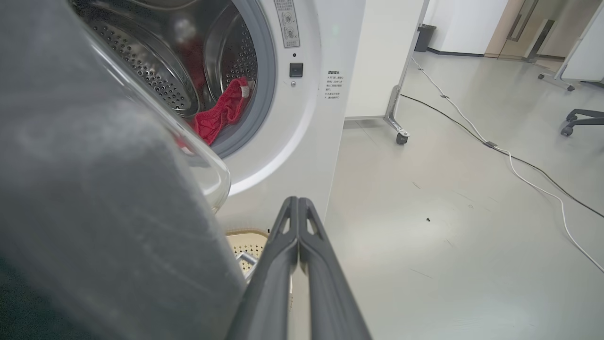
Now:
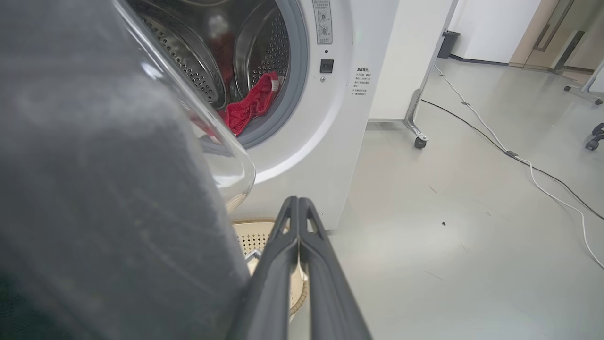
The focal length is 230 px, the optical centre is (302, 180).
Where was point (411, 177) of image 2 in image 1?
[394, 174]
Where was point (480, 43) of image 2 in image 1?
[456, 35]
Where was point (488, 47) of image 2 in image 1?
[464, 39]
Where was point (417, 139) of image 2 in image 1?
[398, 135]
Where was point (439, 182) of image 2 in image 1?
[421, 177]
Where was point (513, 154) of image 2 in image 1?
[492, 144]
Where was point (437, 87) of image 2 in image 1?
[416, 81]
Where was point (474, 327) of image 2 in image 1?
[462, 322]
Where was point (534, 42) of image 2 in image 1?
[507, 33]
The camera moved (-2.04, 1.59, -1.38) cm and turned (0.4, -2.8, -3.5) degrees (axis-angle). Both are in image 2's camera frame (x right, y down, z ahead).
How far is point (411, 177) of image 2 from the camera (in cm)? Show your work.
Match in image 1: (394, 174)
Lens distortion: small
Corrected for the turn = (394, 174) rotated by (-0.4, 2.8, 3.5) degrees = (407, 182)
Disparity in y = 182 - 177 = 5 px, too small to triangulate
Depth ≈ 88.4 cm
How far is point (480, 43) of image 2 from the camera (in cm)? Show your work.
Match in image 1: (456, 35)
Lens distortion: too large to triangulate
Depth ≈ 234.1 cm
